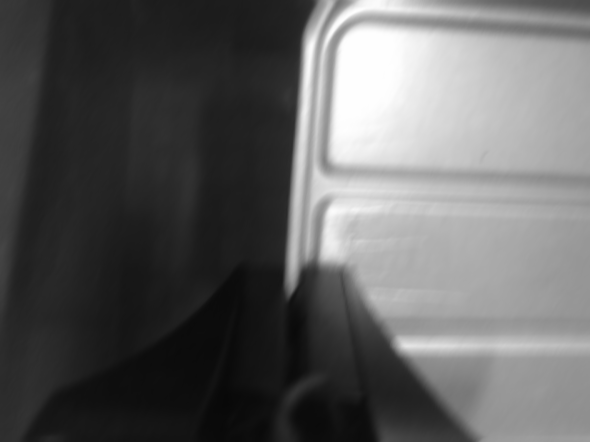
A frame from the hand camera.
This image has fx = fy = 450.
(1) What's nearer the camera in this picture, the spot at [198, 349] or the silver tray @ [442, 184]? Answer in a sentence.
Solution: Between the spot at [198, 349] and the silver tray @ [442, 184], the lens is nearest to the spot at [198, 349].
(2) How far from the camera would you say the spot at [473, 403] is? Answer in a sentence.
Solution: The camera sees the spot at [473, 403] at a depth of 13.8 cm.
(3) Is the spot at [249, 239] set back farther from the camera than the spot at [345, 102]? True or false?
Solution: True
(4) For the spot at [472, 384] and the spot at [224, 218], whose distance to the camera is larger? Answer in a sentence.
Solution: Between the spot at [224, 218] and the spot at [472, 384], the one that lies farther from the camera is the spot at [224, 218].
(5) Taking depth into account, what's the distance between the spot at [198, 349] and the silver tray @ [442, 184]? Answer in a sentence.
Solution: The spot at [198, 349] and the silver tray @ [442, 184] sit about 8.9 cm from each other.
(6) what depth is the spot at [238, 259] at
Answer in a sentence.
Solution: The camera sees the spot at [238, 259] at a depth of 34.1 cm.
